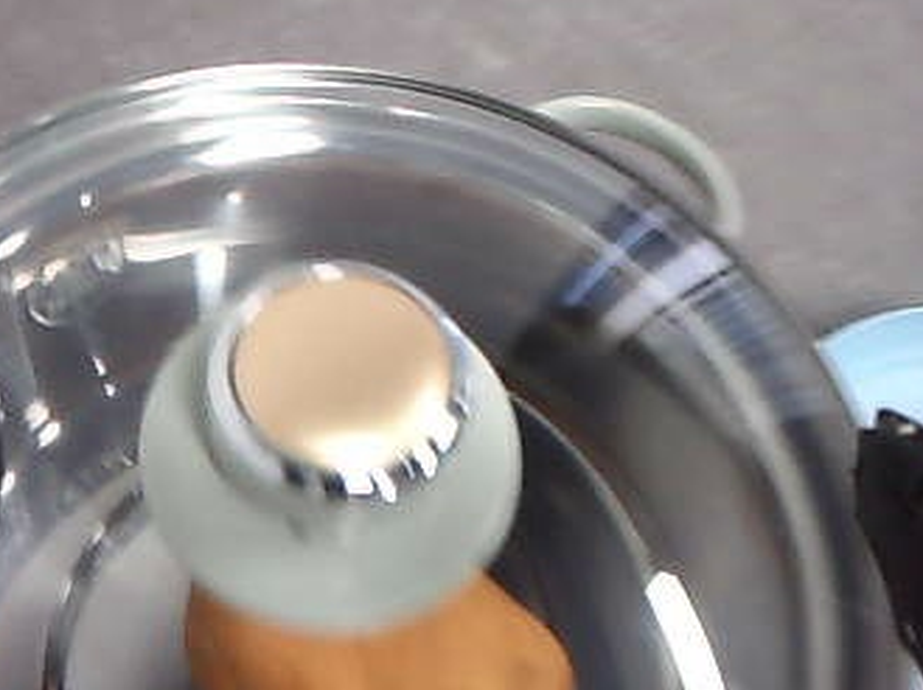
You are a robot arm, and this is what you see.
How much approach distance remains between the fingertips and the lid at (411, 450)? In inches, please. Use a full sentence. Projected onto the approach axis, the distance from the fingertips to the lid at (411, 450) comes to 2.8 inches.
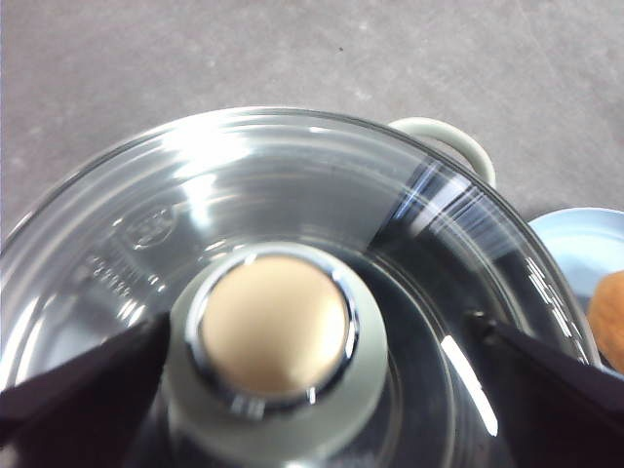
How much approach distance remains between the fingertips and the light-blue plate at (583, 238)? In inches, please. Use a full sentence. Projected onto the approach axis, the distance from the fingertips to the light-blue plate comes to 8.2 inches.
